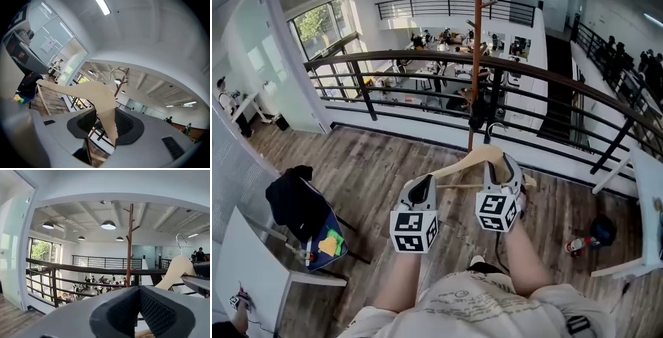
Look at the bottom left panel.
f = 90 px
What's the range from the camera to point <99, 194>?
1.39m
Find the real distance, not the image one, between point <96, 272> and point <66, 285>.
6.85m
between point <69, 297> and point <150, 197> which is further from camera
point <69, 297>
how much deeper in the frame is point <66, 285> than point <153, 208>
3.24m
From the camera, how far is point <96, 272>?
1.32m
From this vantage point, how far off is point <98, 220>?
6.01m
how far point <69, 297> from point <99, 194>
7.66m
